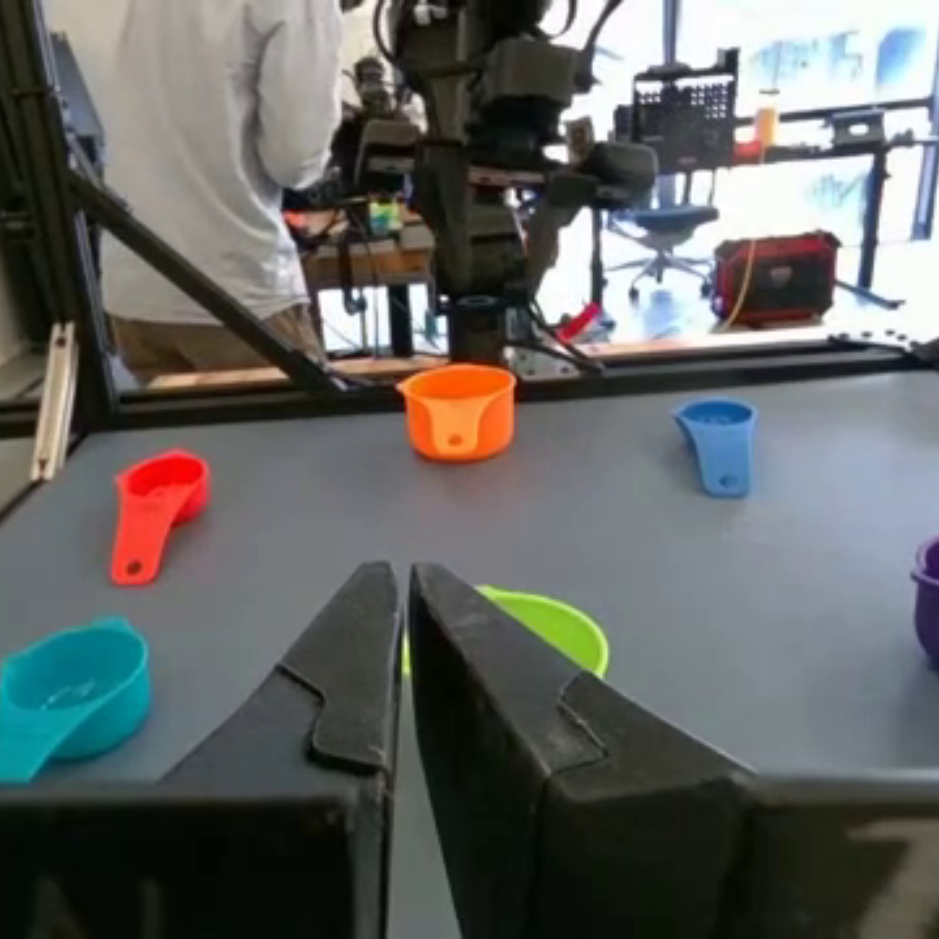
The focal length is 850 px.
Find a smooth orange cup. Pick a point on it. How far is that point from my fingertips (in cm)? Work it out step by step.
Where the fingertips would meet: pixel (426, 616), depth ~ 10.9 cm
Smooth orange cup: pixel (460, 395), depth ~ 70.3 cm
Forward = object depth - fingertip depth = 70.3 - 10.9 = 59.4 cm
Right of the fingertips ~ 8.6 cm
Down from the fingertips ~ -8.2 cm
Total distance = sqrt(forward**2 + right**2 + down**2) = sqrt(59.4**2 + 8.6**2 + (-8.2)**2) = 60.6 cm
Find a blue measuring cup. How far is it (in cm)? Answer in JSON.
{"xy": [43, 718], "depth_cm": 35.9}
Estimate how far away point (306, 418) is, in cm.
79.6
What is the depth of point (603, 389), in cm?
79.9
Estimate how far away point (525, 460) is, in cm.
66.5
